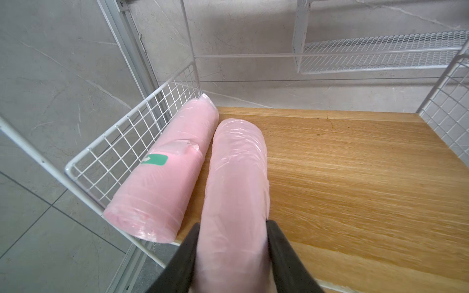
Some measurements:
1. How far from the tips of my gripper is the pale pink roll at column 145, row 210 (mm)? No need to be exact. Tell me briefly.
Something like 61 mm.
